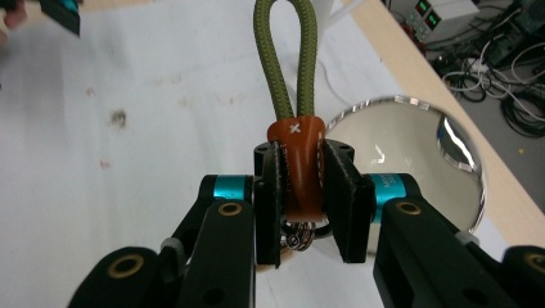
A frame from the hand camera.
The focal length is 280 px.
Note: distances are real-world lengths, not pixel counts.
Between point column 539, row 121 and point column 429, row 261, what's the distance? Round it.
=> Straight line: 154 cm.
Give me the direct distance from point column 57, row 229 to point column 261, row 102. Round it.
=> Roughly 24 cm.
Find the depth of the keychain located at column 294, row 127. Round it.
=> Close to 9 cm.
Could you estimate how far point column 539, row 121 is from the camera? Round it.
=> It's about 114 cm away.
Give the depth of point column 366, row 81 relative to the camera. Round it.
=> I'd estimate 36 cm.
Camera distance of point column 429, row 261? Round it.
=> I'd estimate 5 cm.
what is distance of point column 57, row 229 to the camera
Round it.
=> Close to 26 cm.
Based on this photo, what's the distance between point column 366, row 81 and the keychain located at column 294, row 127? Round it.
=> Roughly 30 cm.
